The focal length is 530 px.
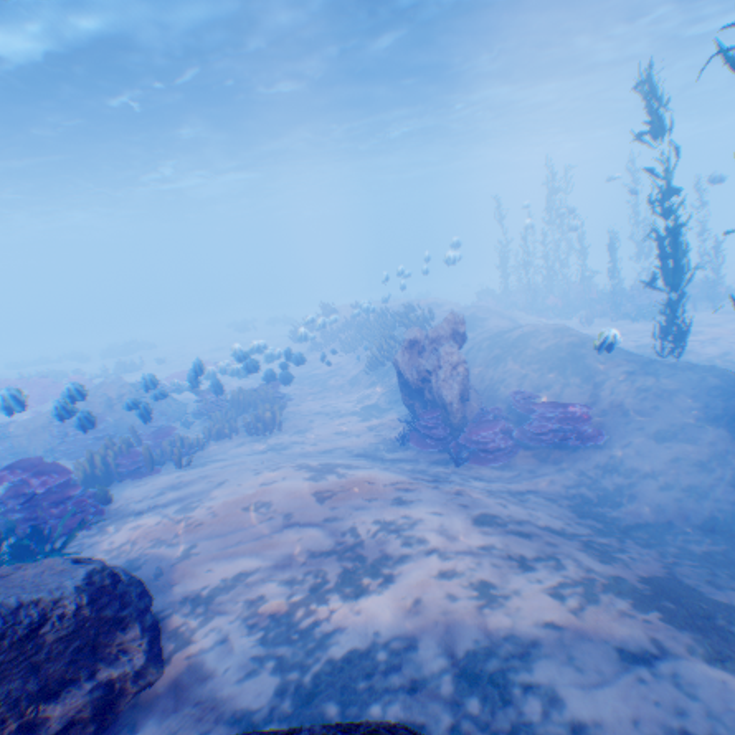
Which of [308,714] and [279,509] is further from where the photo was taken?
[279,509]

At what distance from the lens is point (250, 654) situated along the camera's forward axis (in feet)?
14.2

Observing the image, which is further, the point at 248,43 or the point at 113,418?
the point at 248,43

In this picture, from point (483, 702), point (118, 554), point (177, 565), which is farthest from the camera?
point (118, 554)

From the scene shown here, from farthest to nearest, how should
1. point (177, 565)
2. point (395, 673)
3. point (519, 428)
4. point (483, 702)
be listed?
point (519, 428)
point (177, 565)
point (395, 673)
point (483, 702)

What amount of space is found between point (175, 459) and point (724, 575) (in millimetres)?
10830

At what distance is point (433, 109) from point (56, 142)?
21354 mm

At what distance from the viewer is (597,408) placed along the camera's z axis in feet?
36.9

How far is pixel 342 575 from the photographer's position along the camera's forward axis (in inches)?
203

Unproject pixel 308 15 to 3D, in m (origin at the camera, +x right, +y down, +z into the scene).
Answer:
(-1.98, -11.87, 18.51)

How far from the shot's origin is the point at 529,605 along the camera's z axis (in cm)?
439

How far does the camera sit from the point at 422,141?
140ft

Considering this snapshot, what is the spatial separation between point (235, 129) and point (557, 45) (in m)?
17.7

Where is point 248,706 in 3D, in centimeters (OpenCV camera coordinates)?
(-88, 251, 384)

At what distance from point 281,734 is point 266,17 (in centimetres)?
2106

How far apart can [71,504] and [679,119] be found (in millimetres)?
60873

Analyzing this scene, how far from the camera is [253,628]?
183 inches

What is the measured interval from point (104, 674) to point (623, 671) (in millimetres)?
3863

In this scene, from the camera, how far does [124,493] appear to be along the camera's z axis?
410 inches

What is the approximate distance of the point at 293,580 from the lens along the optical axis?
521 centimetres

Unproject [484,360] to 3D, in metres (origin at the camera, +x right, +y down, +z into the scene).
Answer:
(3.29, -0.15, 14.65)

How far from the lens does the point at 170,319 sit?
3080 inches
